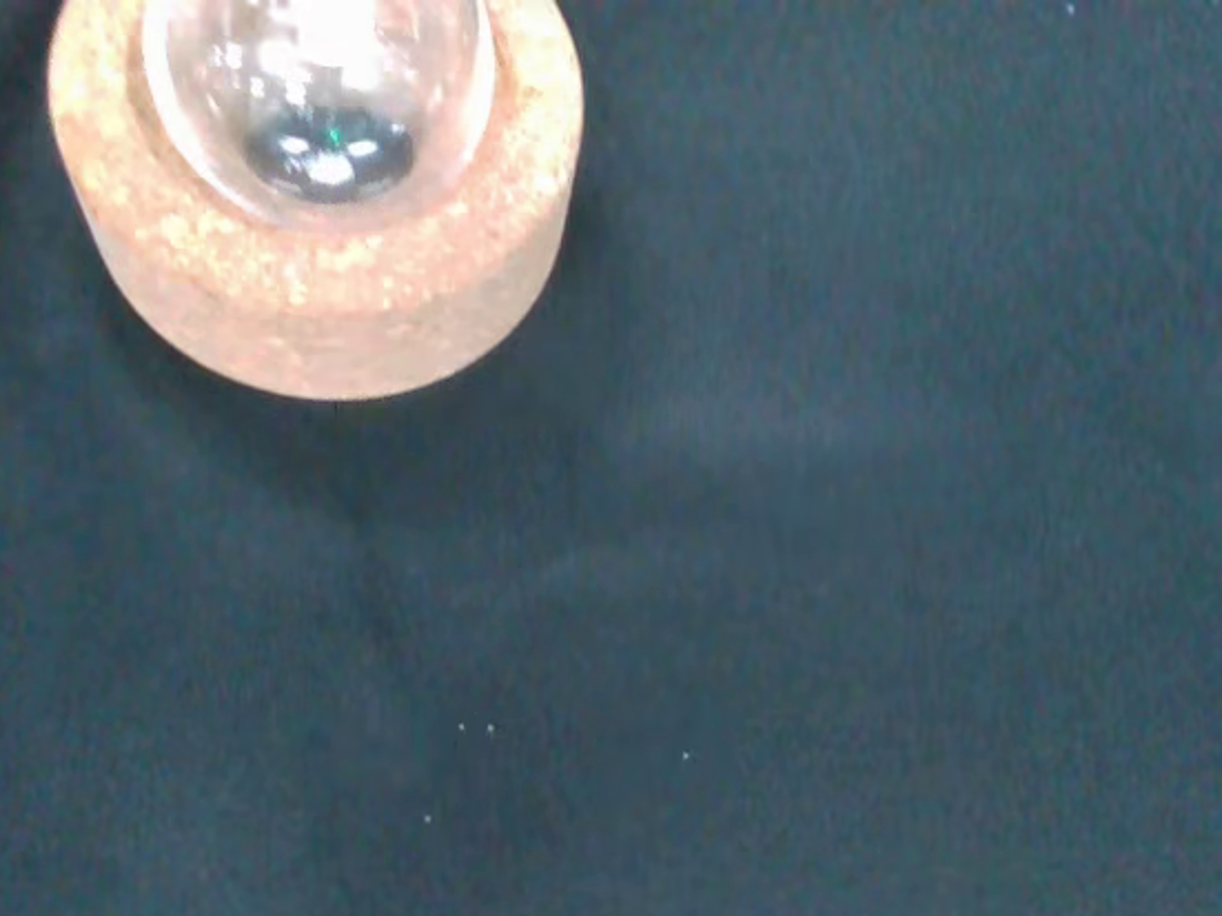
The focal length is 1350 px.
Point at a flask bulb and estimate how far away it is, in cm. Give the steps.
Position in the image: (320, 92)
Edges: (158, 116), (486, 116)
Size in pixels = 486 - 158 = 328 px
Physical size: about 4.6 cm
Depth = focal length * physical size / size in pixels = 1350 * 4.6 / 328 = 18.9 cm
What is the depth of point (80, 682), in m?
0.20
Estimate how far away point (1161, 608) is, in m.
0.22
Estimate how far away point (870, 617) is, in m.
0.22
